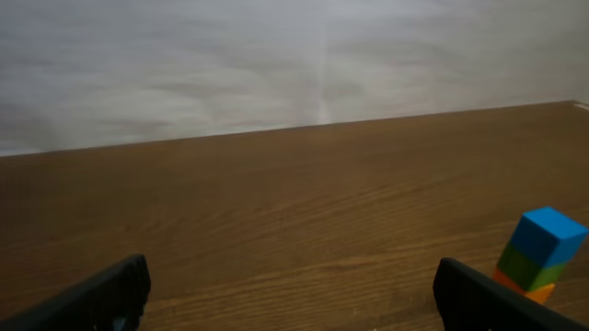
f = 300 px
Advance the TCP 200 mm along its approach direction: would it remain short of the blue cube? (Y/N) Answer: N
I need to line up with the blue cube. How far sideways (mm)? Answer: Right 179 mm
